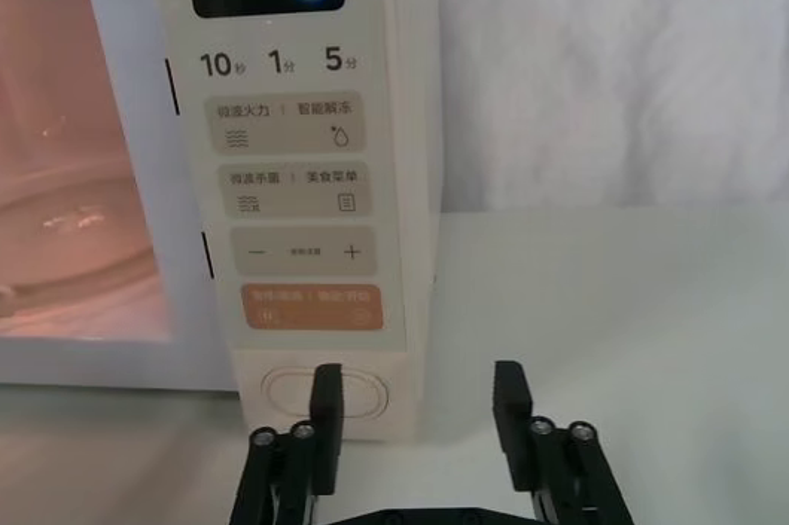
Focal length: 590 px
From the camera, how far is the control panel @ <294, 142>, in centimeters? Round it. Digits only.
21

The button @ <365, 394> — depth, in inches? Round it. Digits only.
10

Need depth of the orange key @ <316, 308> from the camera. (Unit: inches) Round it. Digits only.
9

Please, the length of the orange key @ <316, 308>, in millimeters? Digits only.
59

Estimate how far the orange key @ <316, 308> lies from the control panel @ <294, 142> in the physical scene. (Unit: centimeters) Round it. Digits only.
7

